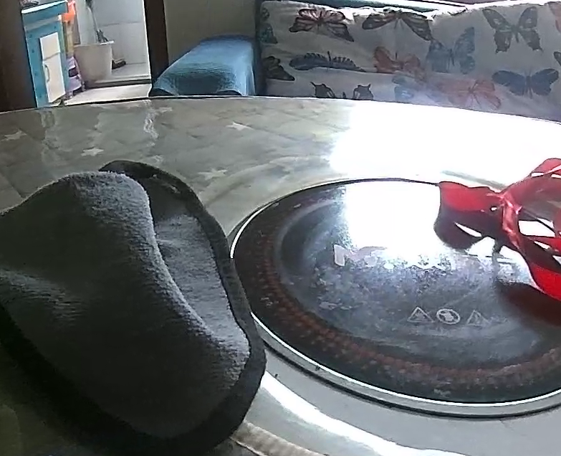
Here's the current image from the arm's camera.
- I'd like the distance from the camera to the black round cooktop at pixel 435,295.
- 28.4 centimetres from the camera.
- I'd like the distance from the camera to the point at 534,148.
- 52.4 centimetres from the camera.
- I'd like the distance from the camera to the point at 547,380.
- 22.5 centimetres from the camera.
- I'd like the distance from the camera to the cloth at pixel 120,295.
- 19.8 centimetres from the camera.
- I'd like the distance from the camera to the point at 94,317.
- 19.4 centimetres from the camera.
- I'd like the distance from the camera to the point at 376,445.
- 19.2 centimetres from the camera.
